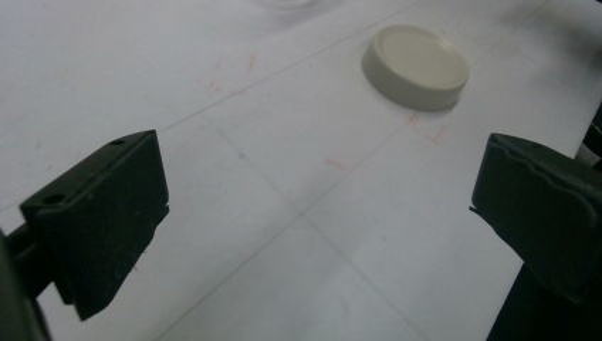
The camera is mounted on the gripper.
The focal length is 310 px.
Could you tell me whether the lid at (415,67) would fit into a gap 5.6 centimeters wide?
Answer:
no
